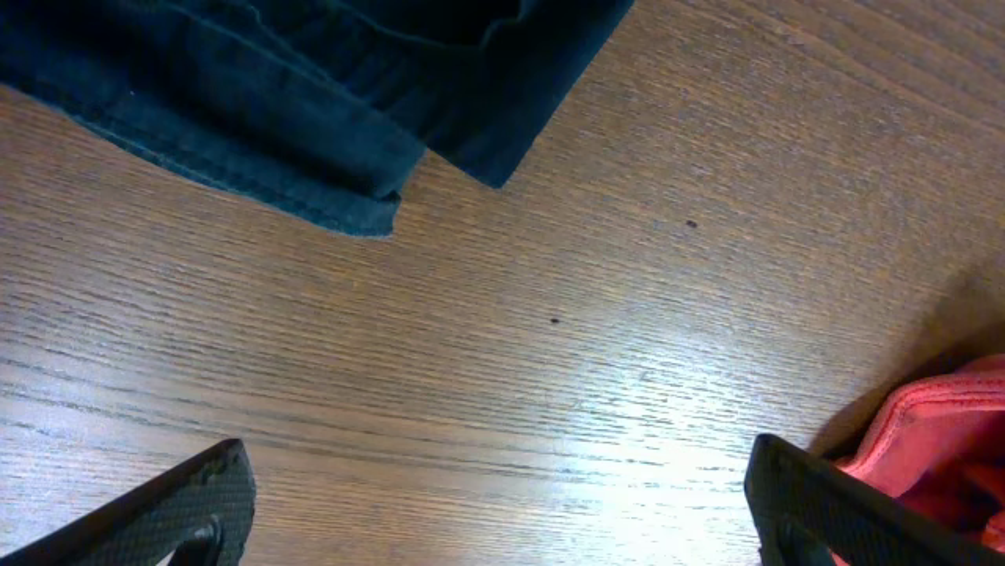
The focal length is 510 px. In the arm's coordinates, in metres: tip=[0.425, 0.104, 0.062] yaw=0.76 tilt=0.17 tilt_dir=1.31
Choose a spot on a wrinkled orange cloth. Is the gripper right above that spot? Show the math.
Wrinkled orange cloth: at (930, 458)
Going straight down, the gripper lands at: (469, 310)
Error right in the picture ≈ 0.207 m
Error up in the picture ≈ -0.086 m
Picture right, in the arm's axes = (cos(yaw), sin(yaw)) = (cos(0.76), sin(0.76)) = (0.725, 0.689)
Picture up, in the arm's axes = (-sin(yaw), cos(yaw)) = (-0.689, 0.725)
Move = error right * picture right + error up * picture up = 0.207 * (0.725, 0.689) + (-0.086) * (-0.689, 0.725) = (0.209, 0.080) m
New position = tip + move = (0.425, 0.104) + (0.209, 0.080) = (0.634, 0.184) m
Length of the move = sqrt(0.209^2 + 0.080^2) = 0.224 m
Lined up (within 0.02 m)? 0.224 >= 0.02, so no
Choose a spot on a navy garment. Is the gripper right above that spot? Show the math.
Navy garment: at (288, 99)
Going straight down, the gripper lands at: (469, 310)
Error right in the picture ≈ -0.038 m
Error up in the picture ≈ 0.063 m
Picture right, in the arm's axes = (cos(yaw), sin(yaw)) = (cos(0.76), sin(0.76)) = (0.725, 0.689)
Picture up, in the arm's axes = (-sin(yaw), cos(yaw)) = (-0.689, 0.725)
Move = error right * picture right + error up * picture up = -0.038 * (0.725, 0.689) + 0.063 * (-0.689, 0.725) = (-0.071, 0.019) m
New position = tip + move = (0.425, 0.104) + (-0.071, 0.019) = (0.354, 0.123) m
Length of the move = sqrt((-0.071)^2 + 0.019^2) = 0.073 m
Lined up (within 0.02 m)? 0.073 >= 0.02, so no
